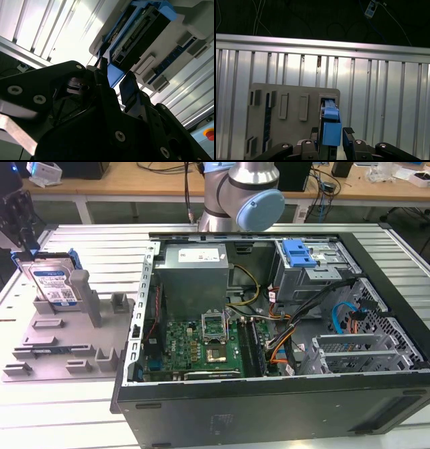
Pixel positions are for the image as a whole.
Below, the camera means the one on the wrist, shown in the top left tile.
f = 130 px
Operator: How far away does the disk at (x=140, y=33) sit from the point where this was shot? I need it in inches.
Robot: Estimated at 5.1 in.
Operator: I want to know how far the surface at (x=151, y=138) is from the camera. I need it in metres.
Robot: It's roughly 0.075 m from the lens.
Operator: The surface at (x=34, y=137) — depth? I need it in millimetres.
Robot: The surface at (x=34, y=137) sits about 61 mm away.
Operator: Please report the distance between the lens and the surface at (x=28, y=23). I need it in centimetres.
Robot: Maybe 27.0 cm.
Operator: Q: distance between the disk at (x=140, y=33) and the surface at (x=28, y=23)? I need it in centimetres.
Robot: 25.1 cm or so.
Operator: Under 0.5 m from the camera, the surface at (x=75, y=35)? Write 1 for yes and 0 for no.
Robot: 1
